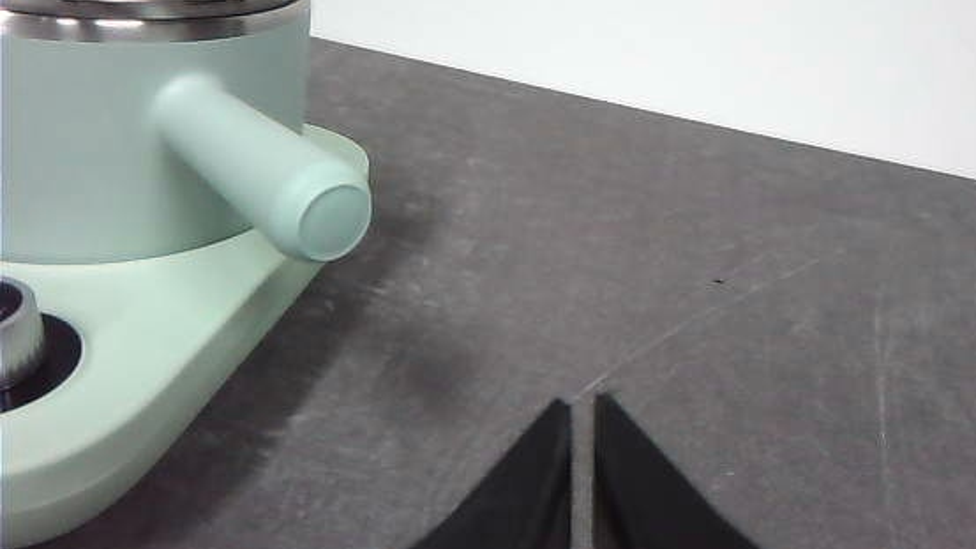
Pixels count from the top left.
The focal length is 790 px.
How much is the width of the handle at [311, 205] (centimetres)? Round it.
I'd say 3 cm.

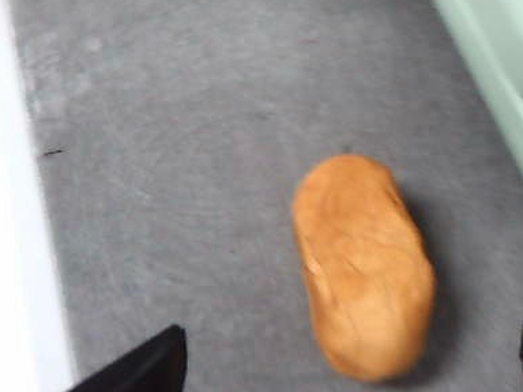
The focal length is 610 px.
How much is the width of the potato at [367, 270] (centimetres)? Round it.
I'd say 5 cm.

